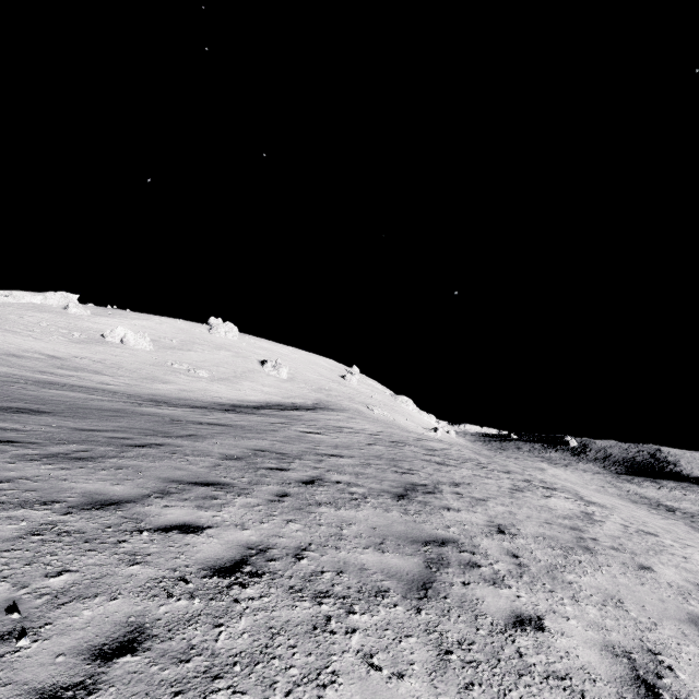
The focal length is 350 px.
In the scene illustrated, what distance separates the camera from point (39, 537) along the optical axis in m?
3.49

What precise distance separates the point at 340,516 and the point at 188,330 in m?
79.7

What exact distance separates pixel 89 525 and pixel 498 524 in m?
7.52

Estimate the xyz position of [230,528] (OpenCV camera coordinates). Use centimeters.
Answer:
(-157, 237, 464)

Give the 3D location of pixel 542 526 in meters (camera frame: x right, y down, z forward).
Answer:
(4.74, 4.37, 8.60)

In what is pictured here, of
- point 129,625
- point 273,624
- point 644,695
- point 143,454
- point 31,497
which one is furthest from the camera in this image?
point 143,454

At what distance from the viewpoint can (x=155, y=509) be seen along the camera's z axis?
4727mm

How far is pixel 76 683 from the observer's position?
2.07m

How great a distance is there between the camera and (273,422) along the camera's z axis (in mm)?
19750

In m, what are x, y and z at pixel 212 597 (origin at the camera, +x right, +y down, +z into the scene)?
(-1.22, 2.22, 3.12)

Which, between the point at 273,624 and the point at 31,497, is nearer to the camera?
the point at 273,624

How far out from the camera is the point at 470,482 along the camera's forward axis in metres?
12.6

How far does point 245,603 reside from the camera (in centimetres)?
314

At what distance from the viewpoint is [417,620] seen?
343cm

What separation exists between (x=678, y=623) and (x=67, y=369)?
146 feet

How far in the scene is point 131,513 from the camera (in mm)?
4449

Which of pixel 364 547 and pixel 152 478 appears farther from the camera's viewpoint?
pixel 152 478

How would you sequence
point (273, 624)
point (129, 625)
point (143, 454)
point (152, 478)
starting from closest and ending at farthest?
point (129, 625), point (273, 624), point (152, 478), point (143, 454)

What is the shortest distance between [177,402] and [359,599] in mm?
26291

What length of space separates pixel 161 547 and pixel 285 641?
6.06ft

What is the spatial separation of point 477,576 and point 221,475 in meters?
4.83

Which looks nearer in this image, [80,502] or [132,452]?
[80,502]

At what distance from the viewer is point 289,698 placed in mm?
2270
